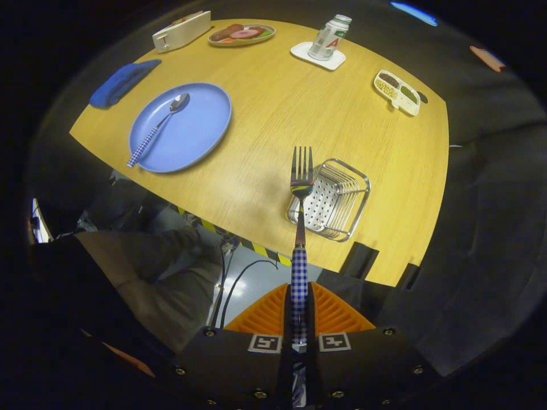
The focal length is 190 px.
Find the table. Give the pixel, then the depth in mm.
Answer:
(285, 108), 319 mm

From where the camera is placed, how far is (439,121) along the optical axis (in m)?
0.34

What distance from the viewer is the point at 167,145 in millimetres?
289

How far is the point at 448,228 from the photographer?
421 mm

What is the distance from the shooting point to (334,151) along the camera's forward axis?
1.069ft

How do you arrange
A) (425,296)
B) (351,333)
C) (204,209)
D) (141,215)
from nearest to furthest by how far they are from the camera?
(351,333) → (204,209) → (425,296) → (141,215)

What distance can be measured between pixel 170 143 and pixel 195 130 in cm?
5.5

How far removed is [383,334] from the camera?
0.168 ft

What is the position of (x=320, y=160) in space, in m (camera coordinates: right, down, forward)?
(0.084, -0.095, 0.325)

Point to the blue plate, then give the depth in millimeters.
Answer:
(199, 134), 295 millimeters

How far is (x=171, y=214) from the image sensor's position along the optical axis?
103.0cm

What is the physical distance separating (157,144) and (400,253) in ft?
1.85

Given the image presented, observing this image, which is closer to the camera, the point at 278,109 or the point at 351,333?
the point at 351,333

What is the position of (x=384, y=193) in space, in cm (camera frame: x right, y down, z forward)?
(22.3, -3.0, 33.1)

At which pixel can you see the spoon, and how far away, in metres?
(160, 126), 0.282 metres

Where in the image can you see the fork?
(300, 188)

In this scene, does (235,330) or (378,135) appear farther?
(378,135)

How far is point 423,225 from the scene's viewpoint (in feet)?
1.10

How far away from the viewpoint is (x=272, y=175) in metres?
0.32

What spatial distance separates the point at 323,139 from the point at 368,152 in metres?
0.10

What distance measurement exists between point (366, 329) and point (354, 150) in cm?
34.7

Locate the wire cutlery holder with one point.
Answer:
(339, 199)
